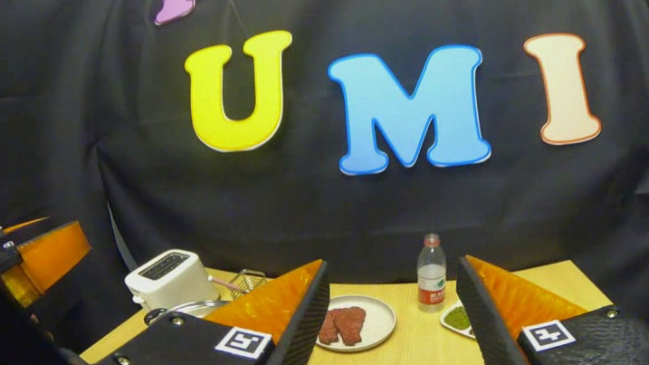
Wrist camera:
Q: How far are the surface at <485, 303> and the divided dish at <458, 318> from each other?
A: around 53.8 centimeters
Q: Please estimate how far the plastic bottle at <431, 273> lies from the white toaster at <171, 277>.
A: around 54.2 centimeters
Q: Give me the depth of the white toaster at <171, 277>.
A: around 53.1 centimeters
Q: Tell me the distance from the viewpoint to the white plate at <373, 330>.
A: around 54.8 centimeters
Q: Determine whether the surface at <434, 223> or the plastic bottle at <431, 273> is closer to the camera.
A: the plastic bottle at <431, 273>
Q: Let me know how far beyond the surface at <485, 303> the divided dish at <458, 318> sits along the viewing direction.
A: around 41.4 centimeters
